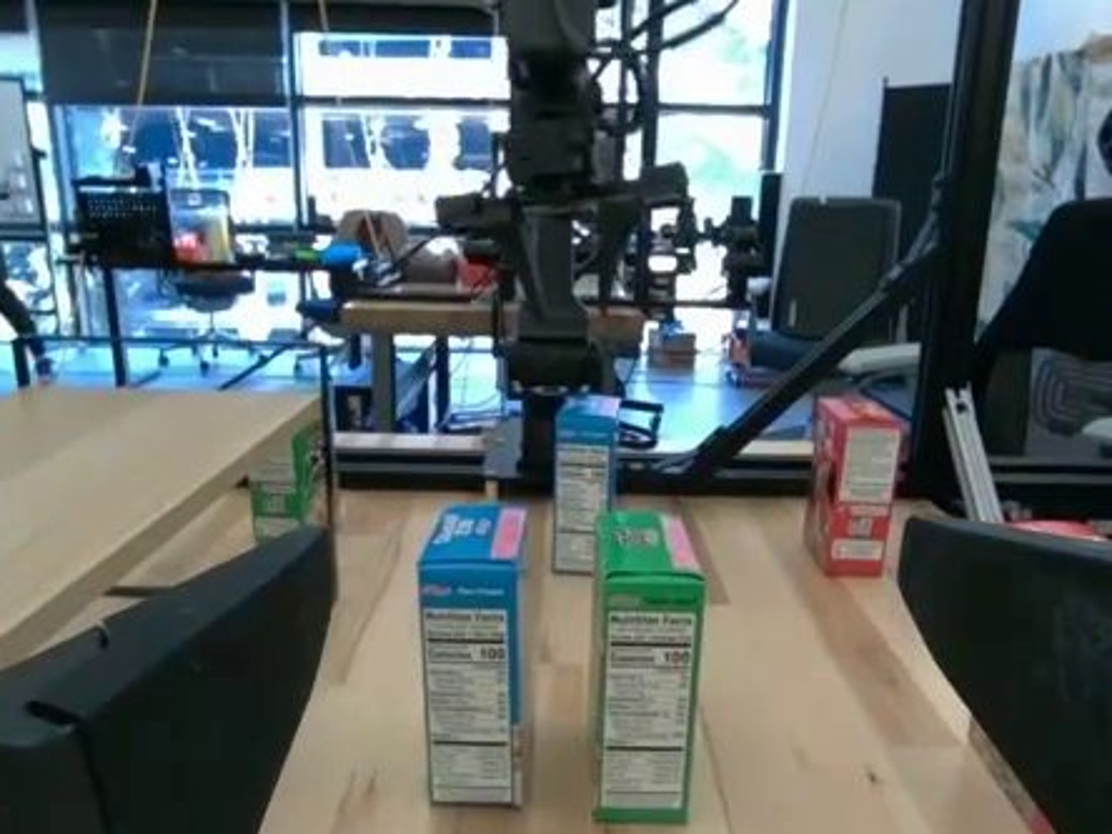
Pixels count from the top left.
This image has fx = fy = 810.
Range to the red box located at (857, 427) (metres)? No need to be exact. 0.60 m
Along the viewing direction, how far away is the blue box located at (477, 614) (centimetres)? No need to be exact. 36 cm
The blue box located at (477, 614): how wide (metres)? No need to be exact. 0.04 m
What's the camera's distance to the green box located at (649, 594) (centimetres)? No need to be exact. 35 cm
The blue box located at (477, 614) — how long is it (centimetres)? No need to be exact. 14 cm
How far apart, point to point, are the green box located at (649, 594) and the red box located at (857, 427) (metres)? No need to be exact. 0.32 m
